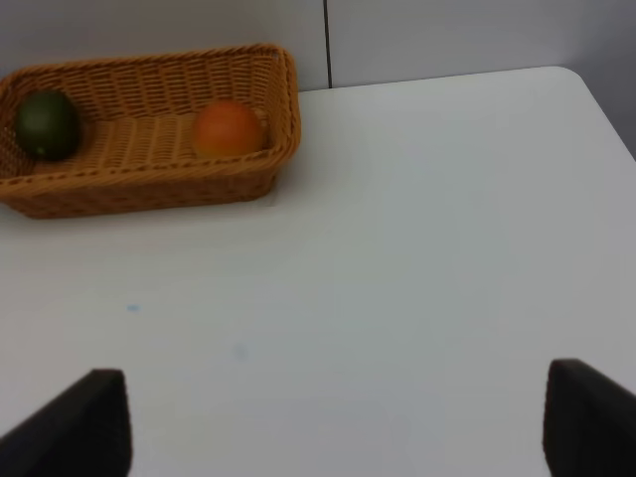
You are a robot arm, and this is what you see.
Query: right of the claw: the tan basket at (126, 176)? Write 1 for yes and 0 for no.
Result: 0
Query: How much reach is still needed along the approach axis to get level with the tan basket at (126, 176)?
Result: I'd say 374 millimetres.
